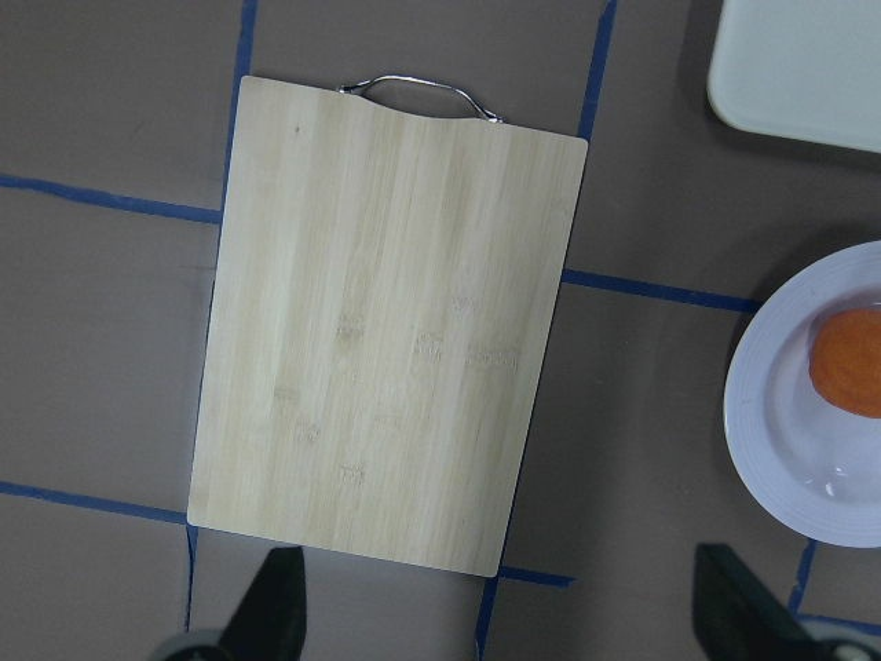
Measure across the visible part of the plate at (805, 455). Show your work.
Real span ≈ 19.1 cm
Opposite edges: (802, 271), (802, 532)
Apparent span = 532 - 271 = 261 px
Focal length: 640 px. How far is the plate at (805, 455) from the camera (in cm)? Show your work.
Distance from the camera = focal length · real span / apparent span = 640 · 19.1 / 261 = 46.8 cm
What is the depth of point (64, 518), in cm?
50.3
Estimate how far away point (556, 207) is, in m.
0.447
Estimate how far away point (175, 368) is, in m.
0.480
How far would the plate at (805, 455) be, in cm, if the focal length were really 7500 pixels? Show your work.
Distance from the camera = focal length · real span / apparent span = 7500 · 19.1 / 261 = 548.9 cm
